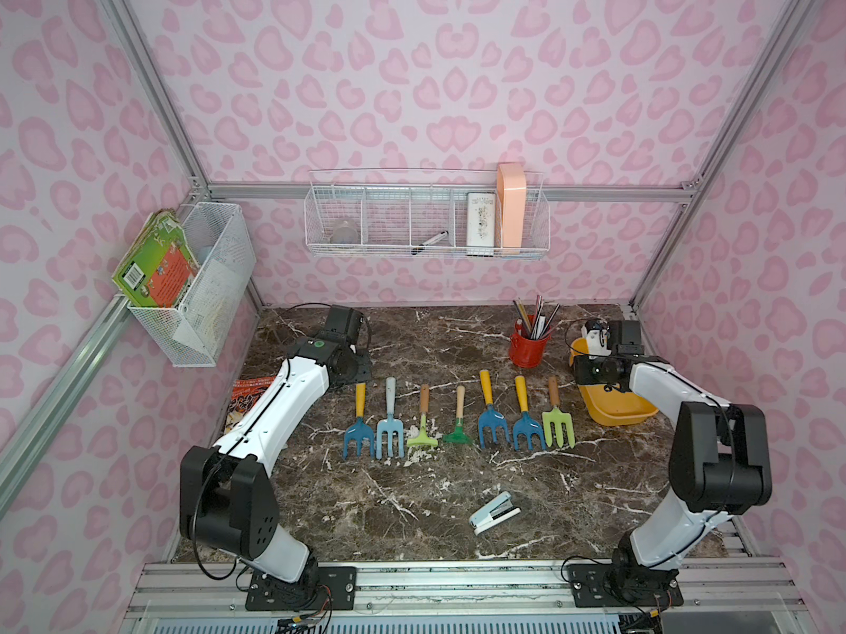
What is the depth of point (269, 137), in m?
0.886
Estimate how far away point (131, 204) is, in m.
0.759
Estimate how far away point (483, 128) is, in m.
0.887
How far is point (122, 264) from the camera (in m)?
0.649
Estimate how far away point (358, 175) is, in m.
0.963
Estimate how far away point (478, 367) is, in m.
1.087
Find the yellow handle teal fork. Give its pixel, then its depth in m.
(357, 430), 0.964 m
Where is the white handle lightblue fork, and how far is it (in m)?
(390, 425), 0.972 m
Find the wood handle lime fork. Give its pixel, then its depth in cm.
(556, 416), 98.5 cm
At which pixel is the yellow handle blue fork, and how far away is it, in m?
(490, 418), 0.979 m
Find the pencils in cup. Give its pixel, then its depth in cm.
(542, 327), 103.5 cm
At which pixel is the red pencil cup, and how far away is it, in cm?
(525, 352), 105.0 cm
